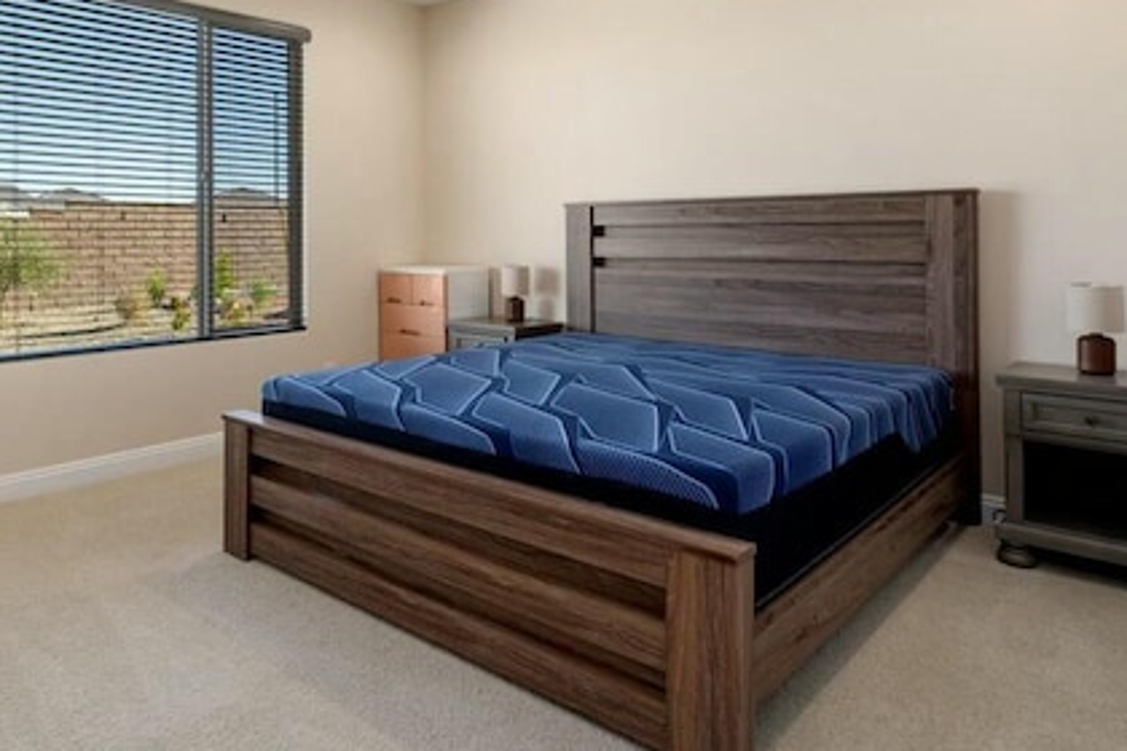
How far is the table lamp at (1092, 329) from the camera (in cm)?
272.5
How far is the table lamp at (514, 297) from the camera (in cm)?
455.5
